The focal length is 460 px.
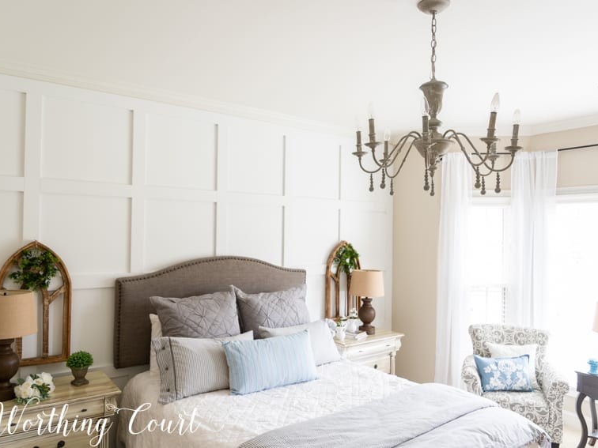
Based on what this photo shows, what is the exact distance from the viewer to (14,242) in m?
2.85

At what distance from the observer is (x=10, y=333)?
2.46 metres

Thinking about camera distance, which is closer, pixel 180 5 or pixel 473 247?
pixel 180 5

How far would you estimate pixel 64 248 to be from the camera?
3005 mm

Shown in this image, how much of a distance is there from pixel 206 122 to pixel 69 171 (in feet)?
3.55

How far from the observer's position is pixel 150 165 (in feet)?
11.0

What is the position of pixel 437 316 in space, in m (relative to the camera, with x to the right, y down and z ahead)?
(1.36, 0.90, 4.45)

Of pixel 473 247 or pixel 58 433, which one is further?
pixel 473 247

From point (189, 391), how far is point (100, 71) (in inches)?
81.2

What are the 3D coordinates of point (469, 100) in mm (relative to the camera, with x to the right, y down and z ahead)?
(1315, -952, 3512)

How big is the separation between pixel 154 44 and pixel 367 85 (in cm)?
143

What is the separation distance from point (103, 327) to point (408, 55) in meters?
2.64

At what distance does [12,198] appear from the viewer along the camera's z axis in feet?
9.34

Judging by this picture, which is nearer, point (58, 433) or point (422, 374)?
point (58, 433)

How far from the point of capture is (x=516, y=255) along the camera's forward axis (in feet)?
13.9

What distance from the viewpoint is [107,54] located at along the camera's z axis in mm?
2652

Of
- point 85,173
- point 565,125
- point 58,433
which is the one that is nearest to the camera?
point 58,433

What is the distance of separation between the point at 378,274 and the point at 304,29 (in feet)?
8.05

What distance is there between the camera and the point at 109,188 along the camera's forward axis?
3.16m

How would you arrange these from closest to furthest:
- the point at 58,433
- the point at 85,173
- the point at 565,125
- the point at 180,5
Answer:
the point at 180,5 < the point at 58,433 < the point at 85,173 < the point at 565,125

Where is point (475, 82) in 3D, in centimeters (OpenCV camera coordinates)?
(120, -96, 308)

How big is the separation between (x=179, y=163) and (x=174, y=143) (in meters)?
0.15

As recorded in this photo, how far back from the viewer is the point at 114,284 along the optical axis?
125 inches
